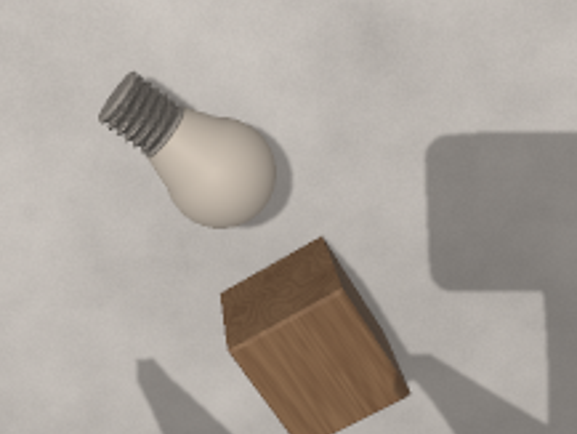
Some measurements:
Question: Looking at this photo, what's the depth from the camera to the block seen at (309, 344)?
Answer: 24.4 cm

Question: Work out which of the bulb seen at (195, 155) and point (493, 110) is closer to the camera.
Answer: the bulb seen at (195, 155)

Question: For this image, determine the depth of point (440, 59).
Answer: 25.0 cm

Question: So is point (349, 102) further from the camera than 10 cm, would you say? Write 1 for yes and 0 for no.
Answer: 1

